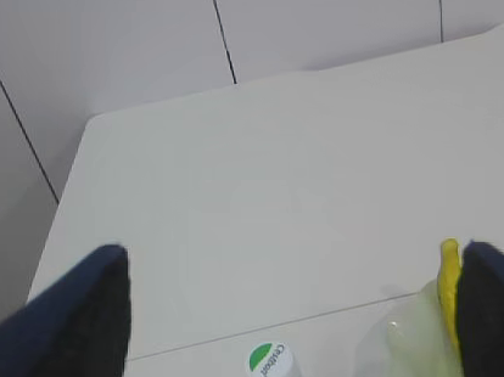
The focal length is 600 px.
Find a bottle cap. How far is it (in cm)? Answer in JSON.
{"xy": [273, 370], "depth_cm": 35.7}
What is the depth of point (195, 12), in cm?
103.8
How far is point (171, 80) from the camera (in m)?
1.099
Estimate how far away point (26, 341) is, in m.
0.084
